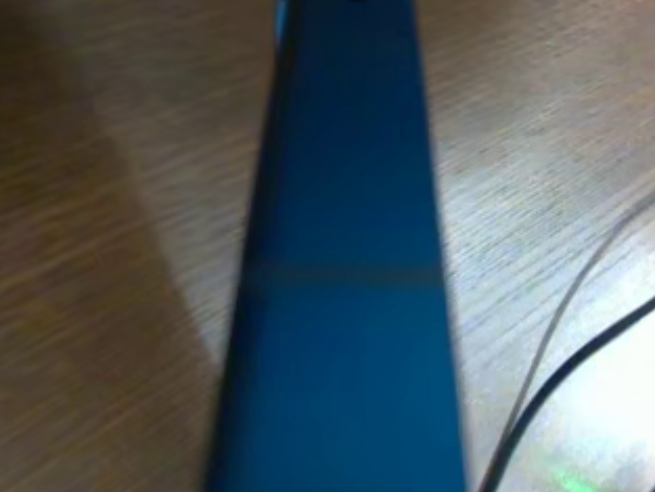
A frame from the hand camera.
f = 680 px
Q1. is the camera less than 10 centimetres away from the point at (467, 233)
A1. no

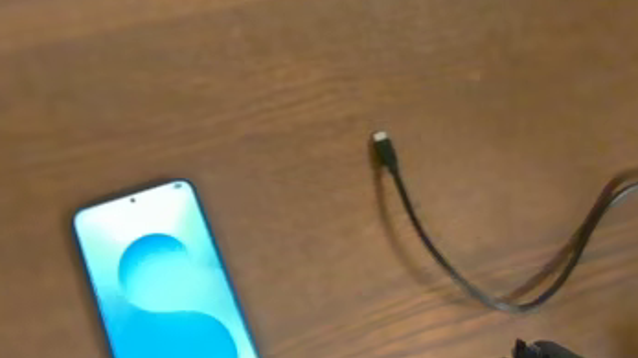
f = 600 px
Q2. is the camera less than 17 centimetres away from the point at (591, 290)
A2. no

